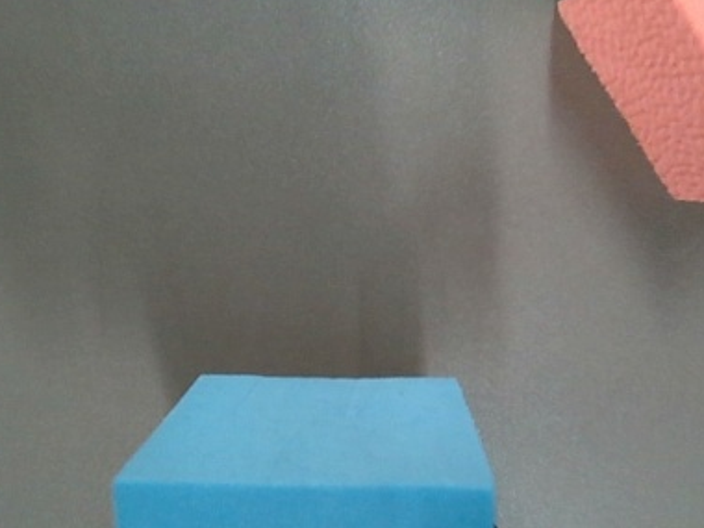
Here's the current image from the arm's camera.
Operator: Find the depth of point column 58, row 49. Roughly is fine. Write numbers in words.
Robot: Nineteen centimetres
Operator: What distance is point column 67, row 213 from the camera at? Roughly is fine. Write numbers in words.
Robot: Twenty centimetres
Operator: How far away from the viewer does point column 243, row 251 sit? Roughly is fine. Write numbers in words.
Robot: Twenty centimetres
Operator: Does point column 438, row 454 appear deeper in the image than point column 4, row 158?
Robot: No
